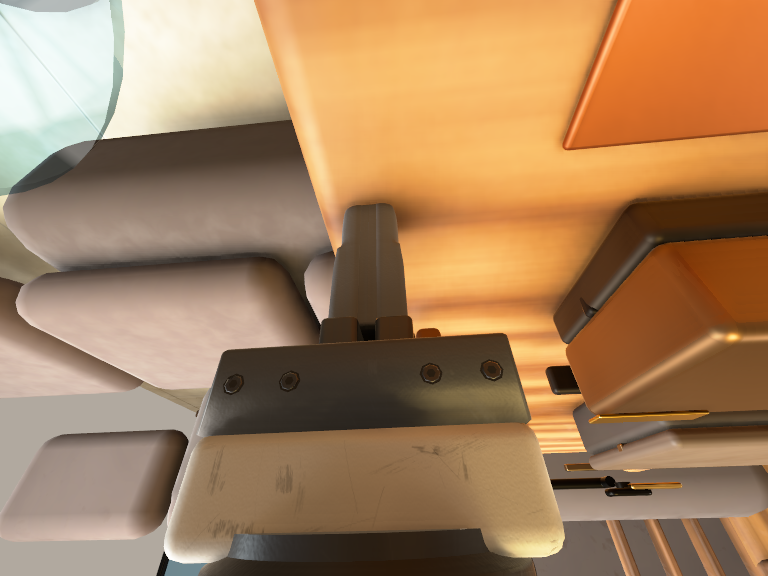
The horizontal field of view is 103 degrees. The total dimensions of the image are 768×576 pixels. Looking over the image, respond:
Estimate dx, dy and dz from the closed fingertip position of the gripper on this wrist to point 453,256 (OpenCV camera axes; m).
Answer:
(0.039, 0.013, 0.019)

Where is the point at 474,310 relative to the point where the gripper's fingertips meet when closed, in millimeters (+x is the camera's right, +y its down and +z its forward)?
(60, 42, 58)

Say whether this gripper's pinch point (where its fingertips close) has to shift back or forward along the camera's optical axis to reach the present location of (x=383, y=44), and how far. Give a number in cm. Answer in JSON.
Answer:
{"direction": "back", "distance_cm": 4.7}

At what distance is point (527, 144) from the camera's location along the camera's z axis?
0.337ft

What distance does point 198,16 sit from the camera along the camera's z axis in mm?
663

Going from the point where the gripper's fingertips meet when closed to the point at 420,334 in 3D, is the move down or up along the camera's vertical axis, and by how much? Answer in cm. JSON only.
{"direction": "down", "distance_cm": 5.4}

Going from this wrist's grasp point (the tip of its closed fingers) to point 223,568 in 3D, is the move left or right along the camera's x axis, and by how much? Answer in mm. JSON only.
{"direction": "left", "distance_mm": 20}

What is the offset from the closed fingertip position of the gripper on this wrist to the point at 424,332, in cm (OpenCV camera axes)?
(2.7, 5.3, 4.0)

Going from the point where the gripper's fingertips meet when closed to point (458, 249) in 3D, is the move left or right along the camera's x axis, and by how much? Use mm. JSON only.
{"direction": "right", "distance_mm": 40}

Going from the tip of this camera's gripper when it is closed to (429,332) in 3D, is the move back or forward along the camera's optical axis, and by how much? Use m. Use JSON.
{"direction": "forward", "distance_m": 0.039}

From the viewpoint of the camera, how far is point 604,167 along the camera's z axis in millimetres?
110

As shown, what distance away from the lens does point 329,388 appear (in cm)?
6.6

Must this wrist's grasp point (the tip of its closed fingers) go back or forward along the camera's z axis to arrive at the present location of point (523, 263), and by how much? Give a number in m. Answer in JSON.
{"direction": "forward", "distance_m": 0.024}

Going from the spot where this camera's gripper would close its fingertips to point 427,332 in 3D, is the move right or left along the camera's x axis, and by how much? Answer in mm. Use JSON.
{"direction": "right", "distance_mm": 29}

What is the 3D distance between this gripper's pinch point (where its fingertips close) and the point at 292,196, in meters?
0.469

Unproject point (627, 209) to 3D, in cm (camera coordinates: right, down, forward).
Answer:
(9.7, -3.1, 12.1)

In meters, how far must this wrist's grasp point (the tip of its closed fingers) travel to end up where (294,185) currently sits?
0.471
